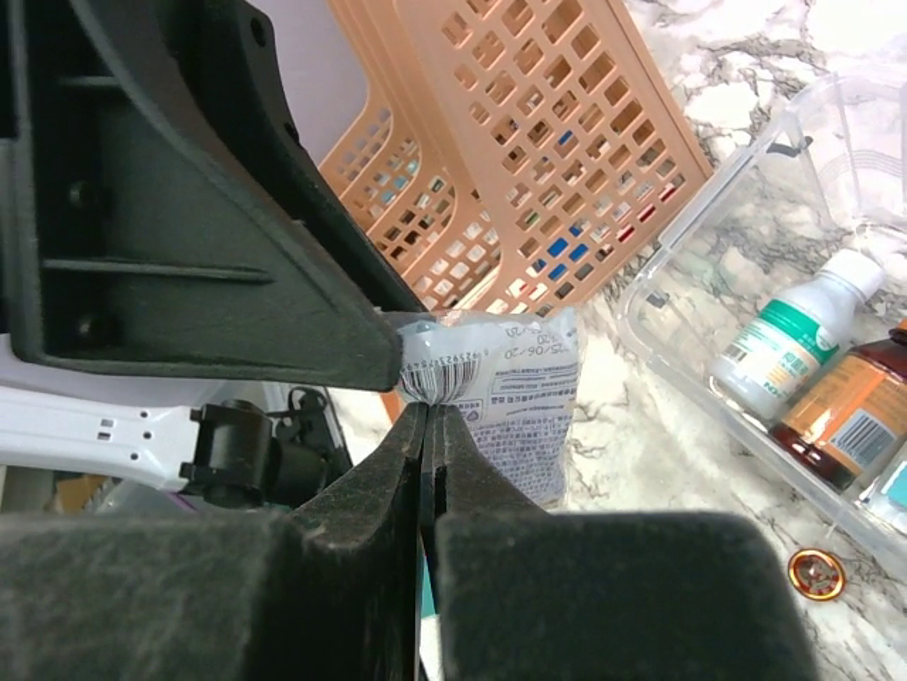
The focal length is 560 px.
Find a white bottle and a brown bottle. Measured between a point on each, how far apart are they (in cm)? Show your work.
White bottle: at (798, 332), depth ≈ 29.9 cm
Brown bottle: at (848, 422), depth ≈ 27.1 cm
Gap across the image ≈ 4.5 cm
Depth gap = 29.9 - 27.1 = 2.8 cm
Distance = √(gap across the image² + depth gap²) = √(4.5² + 2.8²) = 5.3 cm
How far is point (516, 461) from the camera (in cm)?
15.9
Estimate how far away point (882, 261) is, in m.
0.325
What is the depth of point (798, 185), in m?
0.371
